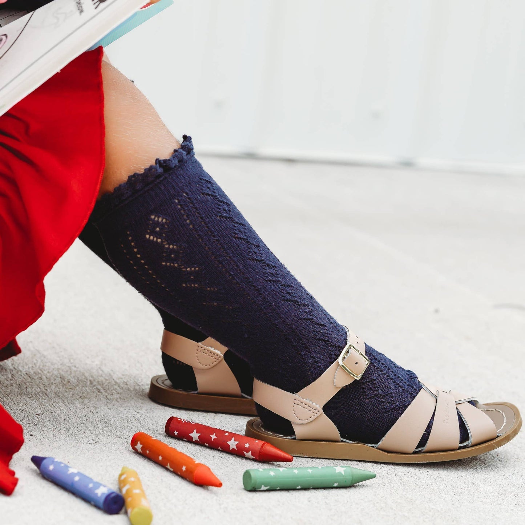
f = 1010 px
the navy knee high sock at (239, 291) range from camera (inches) = 25.2
the ruffled sock cuff at (142, 180) distance from lens (inches) = 24.4
depth at the purple crayon with white stars at (79, 484) (inches) = 23.1
the crayon at (303, 478) depth (from camera) (inches) = 24.8
the tan leather sandal at (403, 431) ↔ the red crayon with white stars at (224, 440) distance (inches) = 4.7
the ruffled sock cuff at (142, 180) distance from the crayon at (303, 478) (inches) = 8.2
distance the purple crayon with white stars at (79, 484) to the navy knee high sock at (239, 291) (inches) = 6.0
